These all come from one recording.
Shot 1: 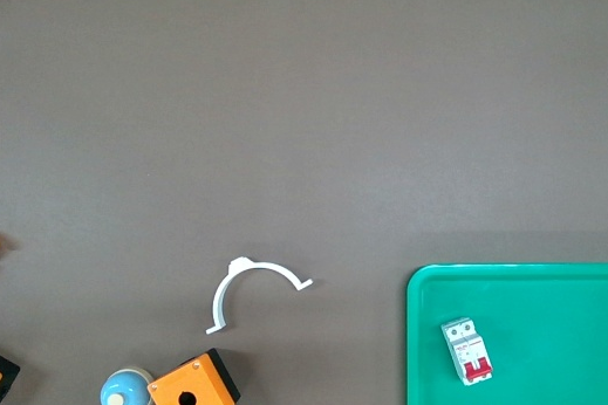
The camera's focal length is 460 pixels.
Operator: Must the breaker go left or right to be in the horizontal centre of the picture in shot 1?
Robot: left
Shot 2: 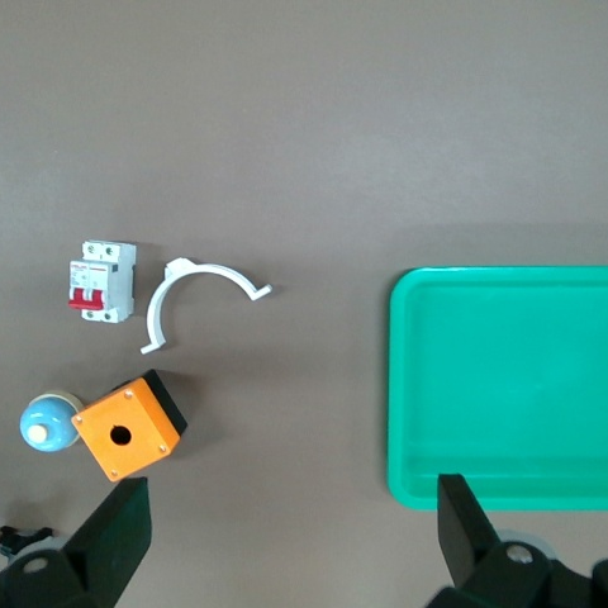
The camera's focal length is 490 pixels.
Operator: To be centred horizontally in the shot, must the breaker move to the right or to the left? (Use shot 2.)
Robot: right
